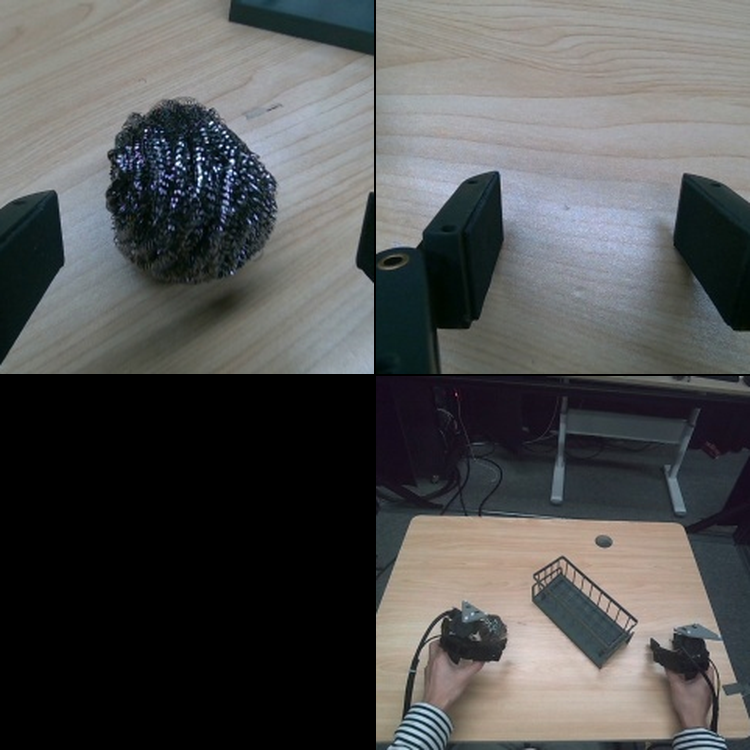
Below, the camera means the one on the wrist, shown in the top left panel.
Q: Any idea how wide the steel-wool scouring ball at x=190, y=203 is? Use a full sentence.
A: Measured across, the steel-wool scouring ball at x=190, y=203 comes to 5.8 cm.
